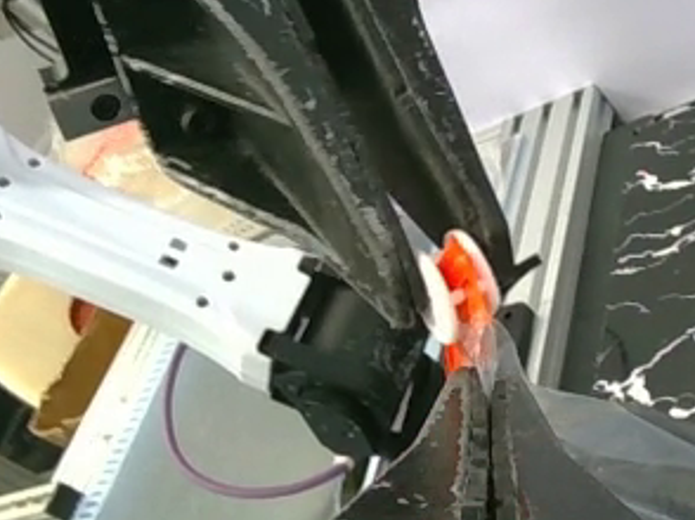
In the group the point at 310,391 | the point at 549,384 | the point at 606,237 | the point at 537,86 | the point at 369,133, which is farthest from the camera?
the point at 537,86

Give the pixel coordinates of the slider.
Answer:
(464, 294)

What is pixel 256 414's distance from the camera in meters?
0.755

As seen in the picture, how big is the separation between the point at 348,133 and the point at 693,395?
371mm

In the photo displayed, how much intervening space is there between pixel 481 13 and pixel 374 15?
22.14 inches

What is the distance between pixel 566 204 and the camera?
2.062 ft

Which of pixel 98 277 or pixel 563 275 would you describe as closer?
pixel 98 277

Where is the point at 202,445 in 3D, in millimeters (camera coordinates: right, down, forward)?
(-116, 152, 787)

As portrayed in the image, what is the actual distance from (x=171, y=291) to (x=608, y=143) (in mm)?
347

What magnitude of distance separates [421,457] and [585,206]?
0.545m

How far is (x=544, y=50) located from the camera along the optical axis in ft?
2.267

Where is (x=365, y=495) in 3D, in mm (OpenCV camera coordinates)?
(2, 24, 95)

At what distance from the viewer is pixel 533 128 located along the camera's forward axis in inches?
28.38

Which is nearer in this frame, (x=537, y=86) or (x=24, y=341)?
(x=537, y=86)

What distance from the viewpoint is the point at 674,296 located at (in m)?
0.507

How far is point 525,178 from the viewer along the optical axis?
2.251ft

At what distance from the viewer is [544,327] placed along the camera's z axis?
1.845ft

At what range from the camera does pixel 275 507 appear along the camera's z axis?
26.06 inches
